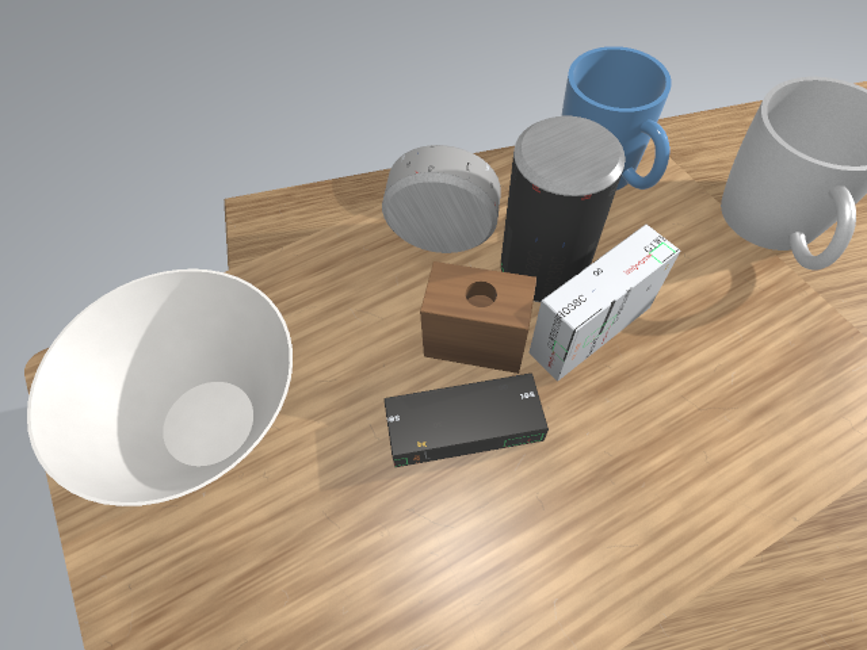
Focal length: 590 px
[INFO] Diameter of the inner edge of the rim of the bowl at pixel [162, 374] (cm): 14.3cm
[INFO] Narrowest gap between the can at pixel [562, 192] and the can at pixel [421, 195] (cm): 0.6cm
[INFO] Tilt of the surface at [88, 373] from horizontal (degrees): 61°
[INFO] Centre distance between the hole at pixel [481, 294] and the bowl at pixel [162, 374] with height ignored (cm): 19.2cm
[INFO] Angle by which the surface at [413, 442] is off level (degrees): 0°
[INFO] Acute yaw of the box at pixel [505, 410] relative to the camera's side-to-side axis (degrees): 10°
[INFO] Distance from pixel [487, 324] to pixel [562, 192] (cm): 9.0cm
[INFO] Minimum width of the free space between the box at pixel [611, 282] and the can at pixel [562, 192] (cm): 1.3cm
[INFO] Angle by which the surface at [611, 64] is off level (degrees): 89°
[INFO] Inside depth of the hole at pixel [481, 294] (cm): 1.6cm
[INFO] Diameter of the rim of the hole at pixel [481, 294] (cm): 2.0cm
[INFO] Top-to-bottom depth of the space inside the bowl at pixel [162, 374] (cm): 7.3cm
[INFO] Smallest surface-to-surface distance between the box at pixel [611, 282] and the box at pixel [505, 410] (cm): 1.8cm
